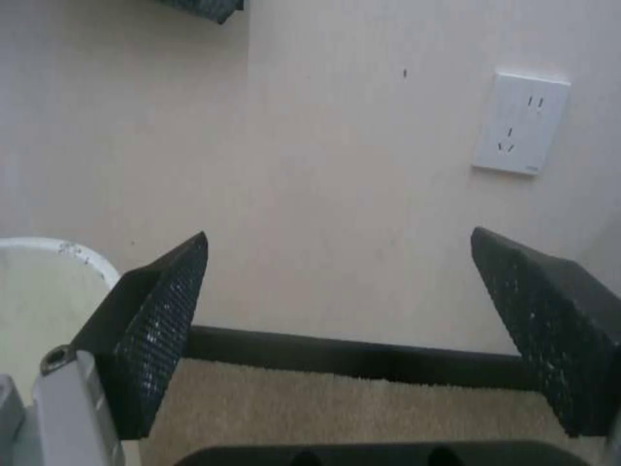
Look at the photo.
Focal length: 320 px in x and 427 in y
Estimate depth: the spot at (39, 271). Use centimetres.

28.6

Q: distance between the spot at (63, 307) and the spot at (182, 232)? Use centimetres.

18.6

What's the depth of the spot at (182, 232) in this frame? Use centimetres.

46.9

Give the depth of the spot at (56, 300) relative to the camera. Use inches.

11.6

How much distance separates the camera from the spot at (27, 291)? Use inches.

11.4

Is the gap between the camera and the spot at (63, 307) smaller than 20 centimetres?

No

